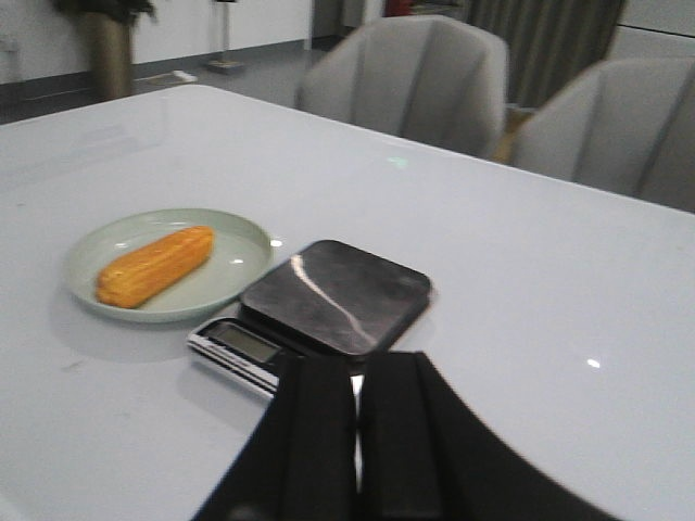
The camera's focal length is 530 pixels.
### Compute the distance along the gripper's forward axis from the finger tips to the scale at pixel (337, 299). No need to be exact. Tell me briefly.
33 cm.

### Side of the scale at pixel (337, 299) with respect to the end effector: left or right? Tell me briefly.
Left, I think.

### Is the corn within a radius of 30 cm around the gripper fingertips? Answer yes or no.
No

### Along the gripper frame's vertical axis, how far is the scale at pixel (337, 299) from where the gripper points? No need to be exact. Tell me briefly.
Shift 14 cm down.

